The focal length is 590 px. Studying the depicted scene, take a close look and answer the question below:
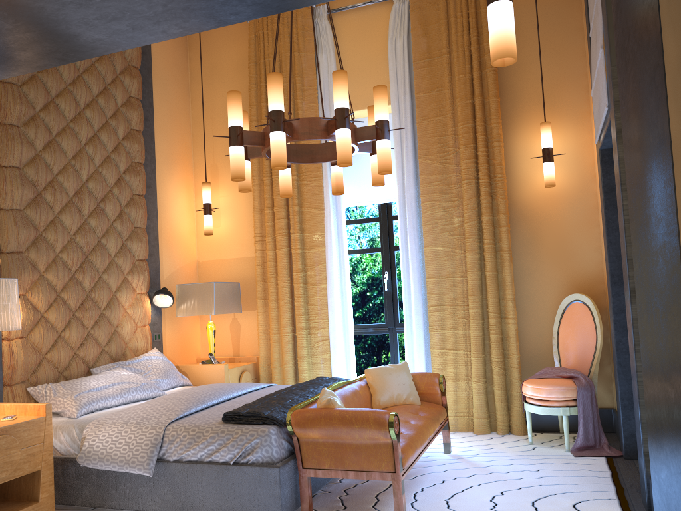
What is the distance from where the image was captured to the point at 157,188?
565 centimetres

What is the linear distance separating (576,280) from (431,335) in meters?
1.30

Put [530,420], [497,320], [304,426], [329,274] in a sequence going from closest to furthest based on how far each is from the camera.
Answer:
[304,426], [530,420], [497,320], [329,274]

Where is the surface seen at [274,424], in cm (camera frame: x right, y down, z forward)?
(-37, 87, 329)

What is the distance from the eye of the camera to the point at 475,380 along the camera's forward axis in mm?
4973

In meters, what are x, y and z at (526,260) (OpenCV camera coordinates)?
(1.60, -0.06, 5.08)

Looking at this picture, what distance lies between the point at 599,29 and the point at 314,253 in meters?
3.02

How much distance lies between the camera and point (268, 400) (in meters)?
3.69

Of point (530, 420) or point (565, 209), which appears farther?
point (565, 209)

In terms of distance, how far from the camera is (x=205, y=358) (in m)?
6.03

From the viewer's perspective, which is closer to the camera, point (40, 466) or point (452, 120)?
point (40, 466)

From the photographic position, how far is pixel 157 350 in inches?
206

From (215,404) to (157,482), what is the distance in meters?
0.70

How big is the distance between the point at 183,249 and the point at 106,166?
1331mm

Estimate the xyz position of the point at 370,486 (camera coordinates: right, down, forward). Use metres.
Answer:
(0.19, 1.39, 3.74)

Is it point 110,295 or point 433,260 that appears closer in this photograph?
point 110,295

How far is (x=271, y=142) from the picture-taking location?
3.26 meters

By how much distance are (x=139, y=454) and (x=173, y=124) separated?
3.70m

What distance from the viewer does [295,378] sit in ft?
18.4

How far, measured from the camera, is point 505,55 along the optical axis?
6.50 feet

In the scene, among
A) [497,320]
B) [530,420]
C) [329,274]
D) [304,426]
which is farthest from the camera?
[329,274]

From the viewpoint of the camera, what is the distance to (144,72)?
5.51 m

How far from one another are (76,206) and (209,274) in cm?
180
